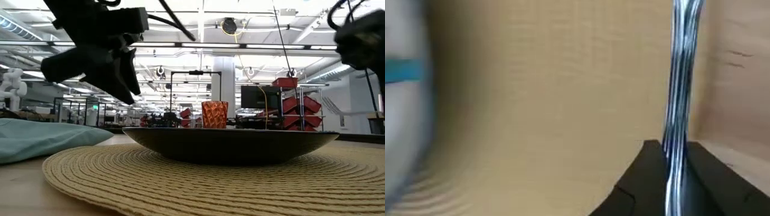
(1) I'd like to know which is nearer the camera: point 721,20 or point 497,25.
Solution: point 721,20
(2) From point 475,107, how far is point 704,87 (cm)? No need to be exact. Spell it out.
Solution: twelve centimetres
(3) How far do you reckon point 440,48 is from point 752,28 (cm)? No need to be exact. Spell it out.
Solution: fifteen centimetres
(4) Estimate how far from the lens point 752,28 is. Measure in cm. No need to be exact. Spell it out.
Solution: thirteen centimetres
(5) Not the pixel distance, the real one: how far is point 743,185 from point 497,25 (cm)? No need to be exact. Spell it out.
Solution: fourteen centimetres
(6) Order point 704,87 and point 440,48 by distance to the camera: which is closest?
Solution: point 704,87
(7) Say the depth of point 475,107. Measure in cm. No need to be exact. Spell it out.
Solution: nineteen centimetres
